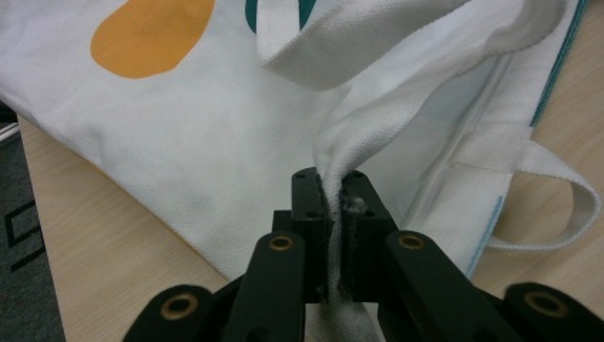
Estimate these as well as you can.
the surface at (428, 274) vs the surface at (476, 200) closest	the surface at (428, 274)
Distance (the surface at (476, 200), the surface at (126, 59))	22.5 cm
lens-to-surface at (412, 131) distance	16.6 cm
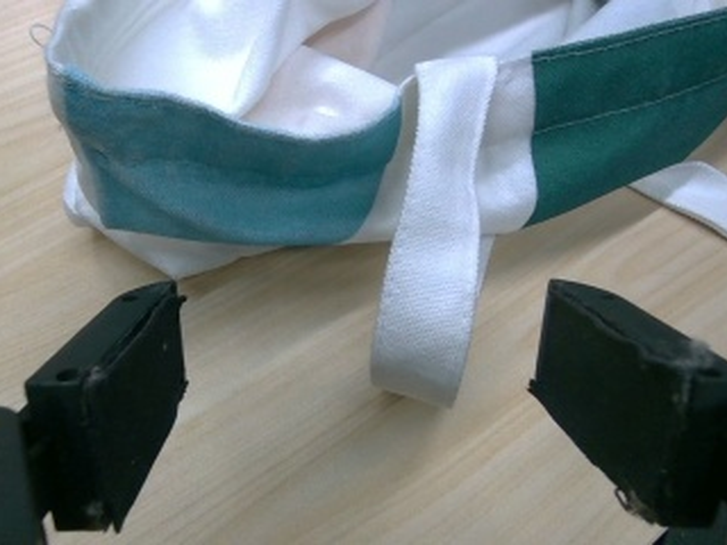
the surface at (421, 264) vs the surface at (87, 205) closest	the surface at (421, 264)
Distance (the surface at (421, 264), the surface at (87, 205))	11.3 cm
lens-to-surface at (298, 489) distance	14.8 cm
